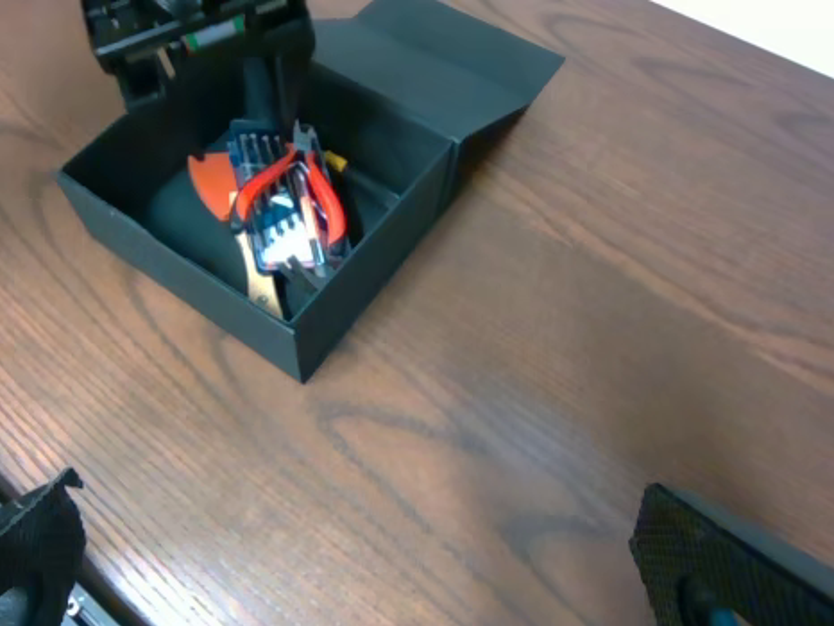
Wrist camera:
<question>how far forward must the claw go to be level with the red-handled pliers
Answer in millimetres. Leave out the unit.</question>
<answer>334</answer>
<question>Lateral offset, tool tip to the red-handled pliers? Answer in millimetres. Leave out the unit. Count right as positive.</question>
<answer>-64</answer>
